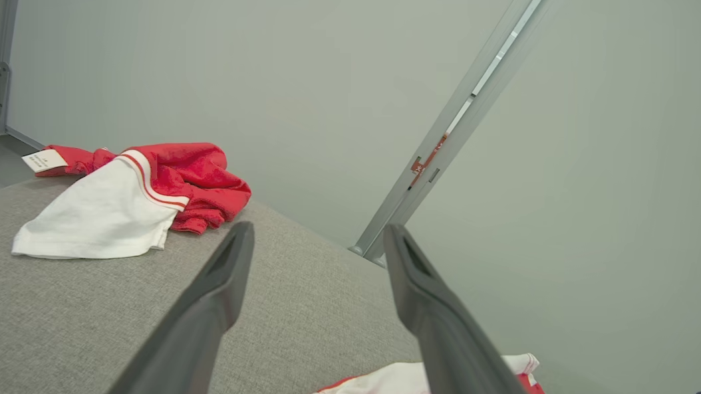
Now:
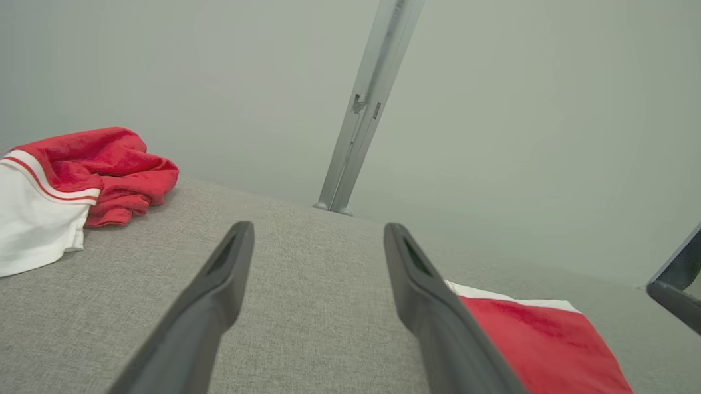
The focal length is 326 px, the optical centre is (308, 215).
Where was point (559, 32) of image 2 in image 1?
[631, 144]
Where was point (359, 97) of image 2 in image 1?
[420, 159]
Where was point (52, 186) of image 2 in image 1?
[152, 186]
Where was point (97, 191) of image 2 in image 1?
[186, 200]
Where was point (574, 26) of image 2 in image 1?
[646, 142]
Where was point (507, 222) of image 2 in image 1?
[538, 315]
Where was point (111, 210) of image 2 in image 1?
[192, 218]
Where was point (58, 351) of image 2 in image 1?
[134, 342]
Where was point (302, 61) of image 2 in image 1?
[376, 115]
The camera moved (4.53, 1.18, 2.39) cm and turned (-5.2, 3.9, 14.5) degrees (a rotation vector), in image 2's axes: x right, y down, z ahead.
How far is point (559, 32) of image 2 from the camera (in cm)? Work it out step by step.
In image 1: (631, 144)
Lens distortion: too large to triangulate
Depth by eye ~ 62.7 cm
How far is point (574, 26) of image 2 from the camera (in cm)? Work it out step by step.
In image 1: (646, 142)
Lens distortion: too large to triangulate
Depth by eye ~ 62.0 cm
